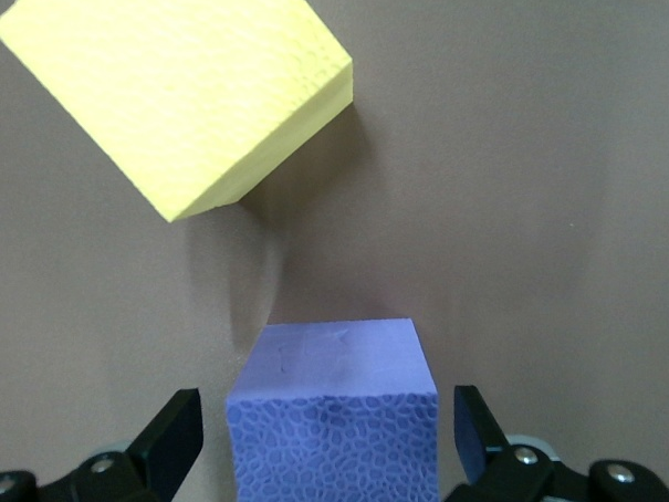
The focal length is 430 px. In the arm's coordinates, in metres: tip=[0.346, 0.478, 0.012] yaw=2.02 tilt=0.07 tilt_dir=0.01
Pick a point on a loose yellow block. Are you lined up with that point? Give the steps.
Loose yellow block: pixel (189, 81)
Spot straight below the gripper: (328, 394)
Error right in the picture ~ -0.027 m
Error up in the picture ~ 0.106 m
Picture right, in the arm's axes = (cos(yaw), sin(yaw)) = (cos(2.02), sin(2.02)) = (-0.434, 0.901)
Picture up, in the arm's axes = (-sin(yaw), cos(yaw)) = (-0.901, -0.434)
Move = error right * picture right + error up * picture up = -0.027 * (-0.434, 0.901) + 0.106 * (-0.901, -0.434) = (-0.084, -0.070) m
Target = tip + move = (0.346, 0.478) + (-0.084, -0.070) = (0.262, 0.408) m
Length of the move = sqrt((-0.084)**2 + (-0.070)**2) = 0.109 m
Lined up (within 0.02 m)? 0.109 >= 0.02, so no
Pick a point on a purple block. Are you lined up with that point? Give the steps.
Purple block: pixel (330, 414)
Spot straight below the gripper: (328, 394)
Error right in the picture ~ 0.004 m
Error up in the picture ~ 0.020 m, after correcting for the viewing angle (in raw pixels, the point is below the landing spot)
Picture right, in the arm's axes = (cos(yaw), sin(yaw)) = (cos(2.02), sin(2.02)) = (-0.434, 0.901)
Picture up, in the arm's axes = (-sin(yaw), cos(yaw)) = (-0.901, -0.434)
Move = error right * picture right + error up * picture up = 0.004 * (-0.434, 0.901) + 0.020 * (-0.901, -0.434) = (-0.020, -0.005) m
Target = tip + move = (0.346, 0.478) + (-0.020, -0.005) = (0.326, 0.473) m
Length of the move = sqrt((-0.020)**2 + (-0.005)**2) = 0.021 m
Lined up (within 0.02 m)? 0.021 >= 0.02, so no
